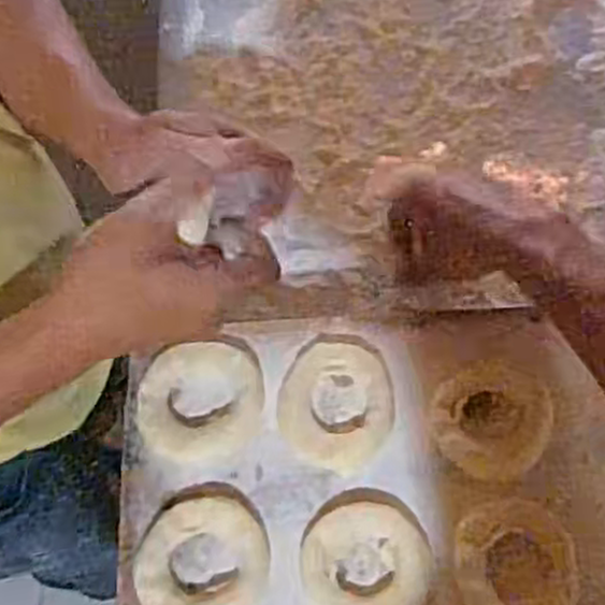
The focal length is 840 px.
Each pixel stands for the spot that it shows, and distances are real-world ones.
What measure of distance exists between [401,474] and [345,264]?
0.665 feet

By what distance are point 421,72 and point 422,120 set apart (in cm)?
5.0

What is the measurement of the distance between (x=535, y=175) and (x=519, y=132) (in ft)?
0.145

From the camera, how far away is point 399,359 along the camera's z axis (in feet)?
1.818

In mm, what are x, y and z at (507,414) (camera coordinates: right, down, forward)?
(128, 70, 526)

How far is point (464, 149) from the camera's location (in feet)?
2.350

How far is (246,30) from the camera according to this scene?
2.542ft

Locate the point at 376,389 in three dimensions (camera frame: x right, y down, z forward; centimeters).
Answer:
(4.8, 5.7, 54.7)

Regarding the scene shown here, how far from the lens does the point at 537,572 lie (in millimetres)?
506

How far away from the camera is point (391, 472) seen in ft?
1.729

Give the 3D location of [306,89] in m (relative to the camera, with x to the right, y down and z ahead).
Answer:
(0.004, -0.186, 0.736)

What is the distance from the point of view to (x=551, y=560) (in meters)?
0.508

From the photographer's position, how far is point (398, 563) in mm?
510

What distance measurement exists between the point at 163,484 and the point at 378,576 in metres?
0.146

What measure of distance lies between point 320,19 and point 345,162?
159mm

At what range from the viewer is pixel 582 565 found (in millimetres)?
508

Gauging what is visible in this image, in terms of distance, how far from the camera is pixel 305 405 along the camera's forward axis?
54.7 cm
